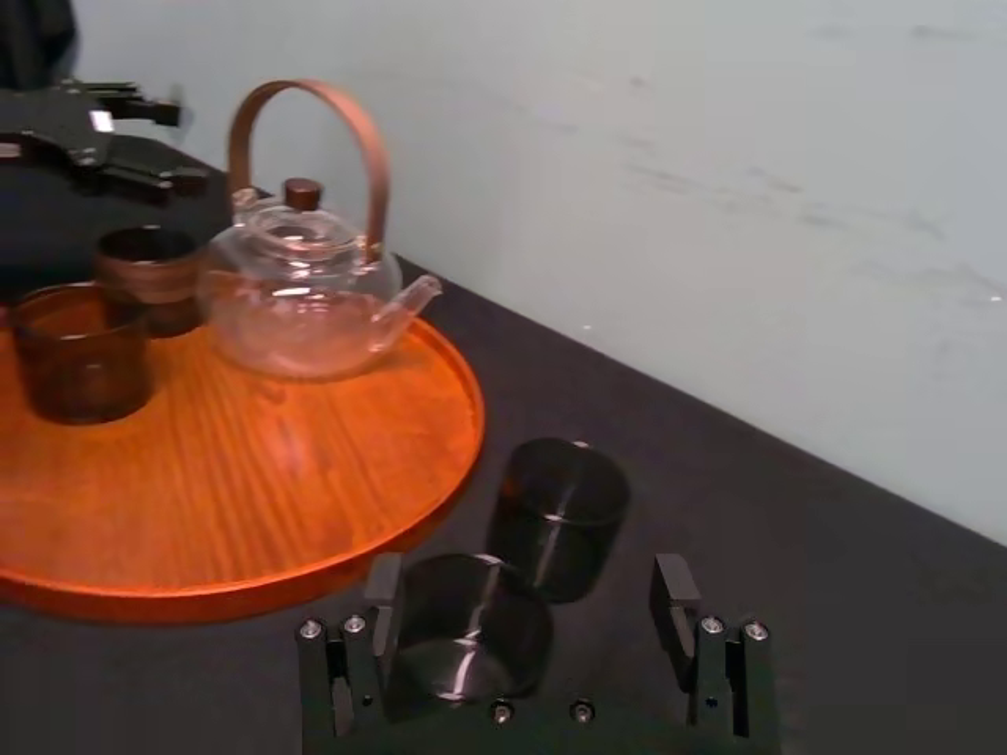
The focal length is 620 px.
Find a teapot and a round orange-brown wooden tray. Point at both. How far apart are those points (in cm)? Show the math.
Teapot: pixel (302, 298), depth ~ 40.7 cm
Round orange-brown wooden tray: pixel (243, 496), depth ~ 33.4 cm
Offset across the image ~ 11.8 cm
Depth offset = 40.7 - 33.4 = 7.3 cm
Total distance = sqrt(offset across the image**2 + depth offset**2) = sqrt(11.8**2 + 7.3**2) = 13.9 cm
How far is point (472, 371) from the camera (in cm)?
49.8
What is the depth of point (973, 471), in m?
0.451
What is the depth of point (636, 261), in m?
0.537
